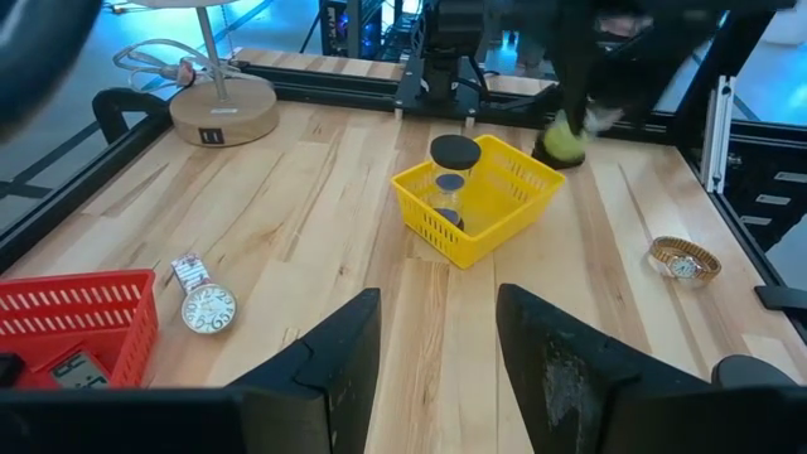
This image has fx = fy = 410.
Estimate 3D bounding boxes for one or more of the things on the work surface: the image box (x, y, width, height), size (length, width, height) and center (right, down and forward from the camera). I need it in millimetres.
- gold wristwatch: [171, 253, 66, 81]; [65, 37, 38]; [-168, 62, 337] mm

